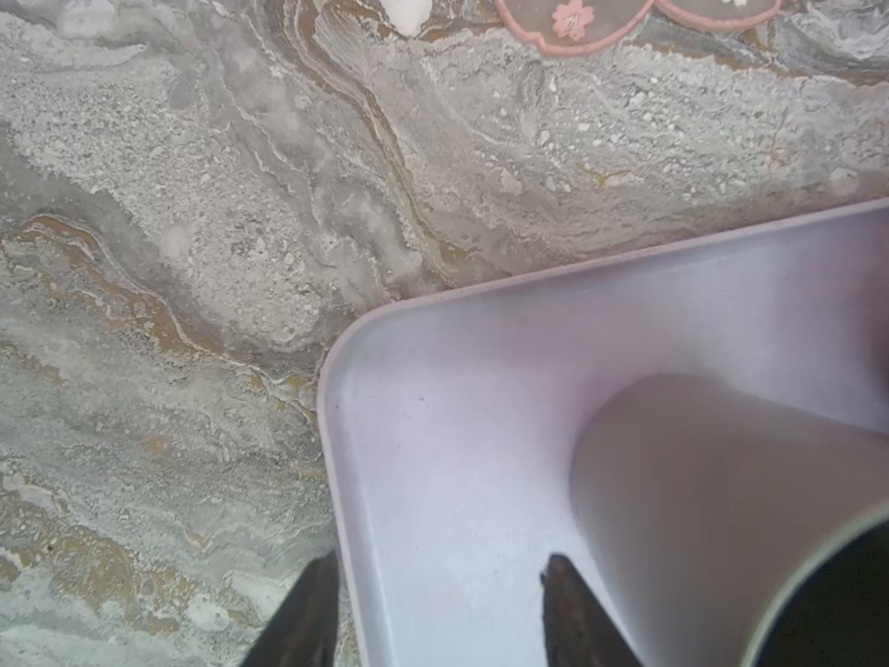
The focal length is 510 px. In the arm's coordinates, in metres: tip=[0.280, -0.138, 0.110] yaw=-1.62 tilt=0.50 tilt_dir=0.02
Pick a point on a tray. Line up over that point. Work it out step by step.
Tray: pixel (469, 379)
Where the gripper would land: (445, 444)
Error right in the image ≈ 0.009 m
Error up in the image ≈ 0.022 m
Image right, in the arm's axes = (cos(yaw), sin(yaw)) = (cos(-1.62), sin(-1.62)) = (-0.049, -0.999)
Image up, in the arm's axes = (-sin(yaw), cos(yaw)) = (0.999, -0.049)
Move = error right * image right + error up * image up = 0.009 * (-0.049, -0.999) + 0.022 * (0.999, -0.049) = (0.022, -0.010) m
New position = tip + move = (0.280, -0.138) + (0.022, -0.010) = (0.302, -0.148) m
Length of the move = sqrt(0.022^2 + (-0.010)^2) = 0.024 m
Lined up already (within 0.02 m)? 0.024 >= 0.02, so no
